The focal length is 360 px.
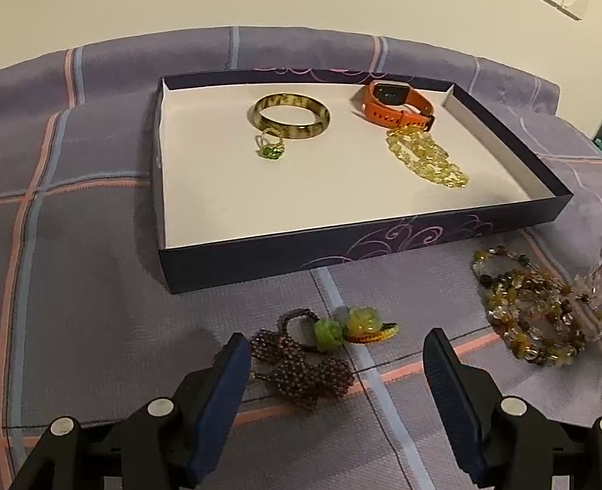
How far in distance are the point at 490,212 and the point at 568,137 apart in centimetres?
35.7

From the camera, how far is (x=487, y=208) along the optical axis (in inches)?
7.55

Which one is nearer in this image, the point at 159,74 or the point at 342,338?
the point at 342,338

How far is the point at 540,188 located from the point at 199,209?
27.5 centimetres

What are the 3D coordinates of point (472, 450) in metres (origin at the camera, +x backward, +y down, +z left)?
(-0.064, 0.047, -0.038)

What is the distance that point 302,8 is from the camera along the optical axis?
326 millimetres

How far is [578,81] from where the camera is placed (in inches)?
20.13

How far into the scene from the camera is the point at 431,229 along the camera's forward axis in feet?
0.619

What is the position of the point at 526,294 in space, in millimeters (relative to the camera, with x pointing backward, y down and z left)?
(-185, 31, -139)

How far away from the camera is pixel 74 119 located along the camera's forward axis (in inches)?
9.45

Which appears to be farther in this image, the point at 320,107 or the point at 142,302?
the point at 320,107

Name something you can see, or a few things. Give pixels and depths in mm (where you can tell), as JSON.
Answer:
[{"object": "bangle", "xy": [290, 117]}, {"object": "tray", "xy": [333, 255], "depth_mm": 179}, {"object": "dark garnet bracelet", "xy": [299, 374]}]

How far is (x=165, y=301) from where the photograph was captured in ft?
0.519

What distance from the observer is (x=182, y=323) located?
15.2cm

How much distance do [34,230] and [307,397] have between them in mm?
182

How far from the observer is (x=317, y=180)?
229mm

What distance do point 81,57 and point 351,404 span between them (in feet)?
1.220

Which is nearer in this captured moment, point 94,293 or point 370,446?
point 370,446
